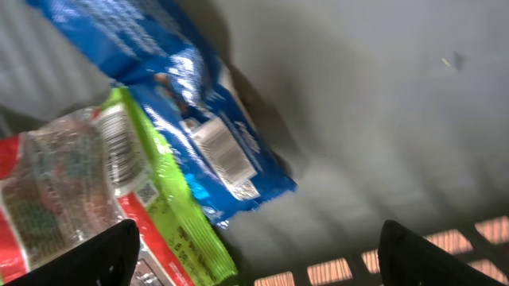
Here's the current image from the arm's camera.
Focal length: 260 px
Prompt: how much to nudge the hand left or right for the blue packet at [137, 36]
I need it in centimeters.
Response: 5.5 cm left.

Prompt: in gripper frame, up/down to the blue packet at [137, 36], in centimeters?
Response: 6.4 cm up.

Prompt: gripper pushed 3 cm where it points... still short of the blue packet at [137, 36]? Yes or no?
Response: Yes.

